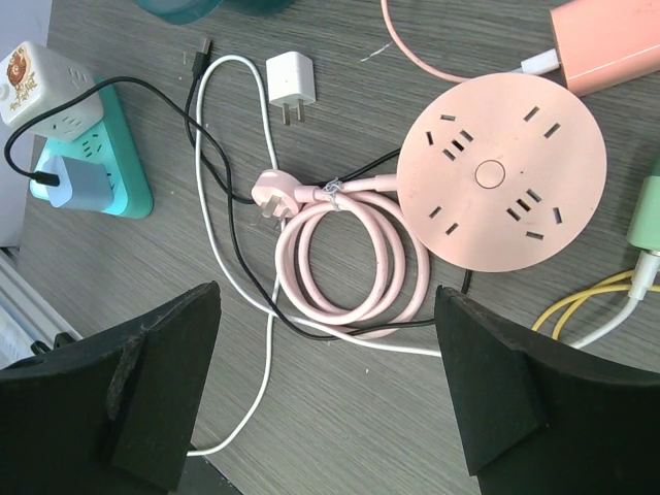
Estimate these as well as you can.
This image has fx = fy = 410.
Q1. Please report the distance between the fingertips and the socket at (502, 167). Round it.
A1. 0.12 metres

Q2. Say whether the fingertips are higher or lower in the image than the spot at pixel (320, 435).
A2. higher

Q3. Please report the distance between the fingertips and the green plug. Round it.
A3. 0.15 metres

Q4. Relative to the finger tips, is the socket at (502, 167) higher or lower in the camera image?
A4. higher

